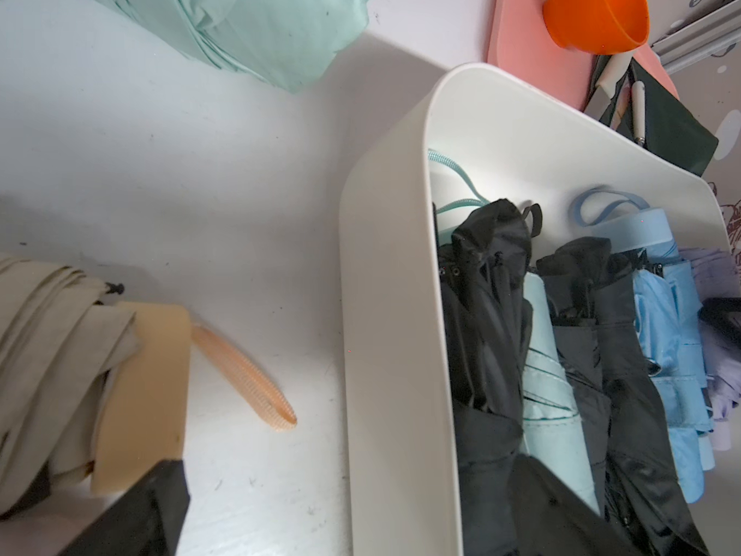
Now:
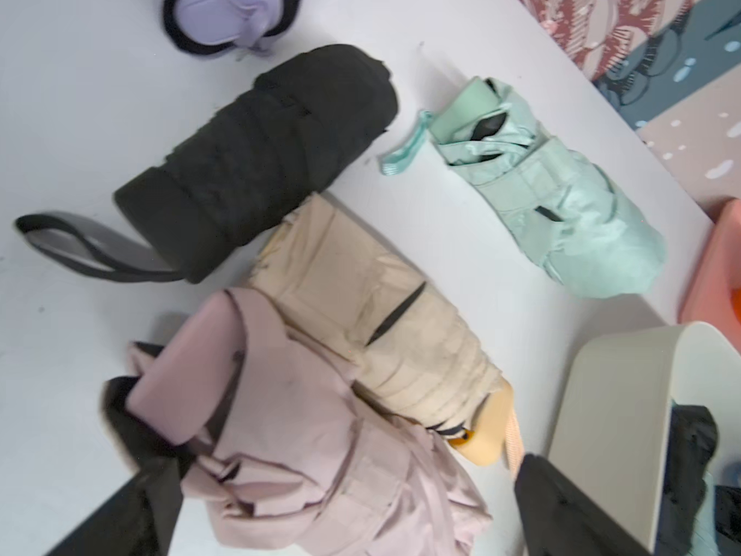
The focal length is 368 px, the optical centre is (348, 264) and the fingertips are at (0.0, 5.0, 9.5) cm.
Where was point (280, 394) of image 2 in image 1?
out of view
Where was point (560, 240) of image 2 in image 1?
out of view
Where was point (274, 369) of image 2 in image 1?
out of view
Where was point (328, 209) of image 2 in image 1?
out of view
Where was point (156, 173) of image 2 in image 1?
out of view
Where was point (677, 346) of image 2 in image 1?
[428, 119]
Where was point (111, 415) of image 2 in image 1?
out of view
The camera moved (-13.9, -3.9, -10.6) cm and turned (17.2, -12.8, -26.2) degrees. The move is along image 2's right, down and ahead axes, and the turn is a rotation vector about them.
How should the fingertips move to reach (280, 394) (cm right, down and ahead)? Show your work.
In image 1: out of view, so can't triangulate
Estimated depth: about 13.5 cm
Right of the camera: about -2.5 cm
Down from the camera: about 4.5 cm
From the fingertips = (right, down, depth) - fingertips = (-2.5, 4.5, 13.5) - (0.0, 5.0, 9.5) = (-2.5, -0.5, 4.0) cm
Is that point where the fingertips would close? no
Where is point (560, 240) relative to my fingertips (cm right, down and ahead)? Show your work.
In image 1: out of view, so can't triangulate
Estimated depth: about 25.5 cm
Right of the camera: about 14.7 cm
Down from the camera: about -1.5 cm
From the fingertips = (right, down, depth) - fingertips = (14.7, -1.5, 25.5) - (0.0, 5.0, 9.5) = (14.7, -6.5, 16.0) cm
Is that point where the fingertips would close? no
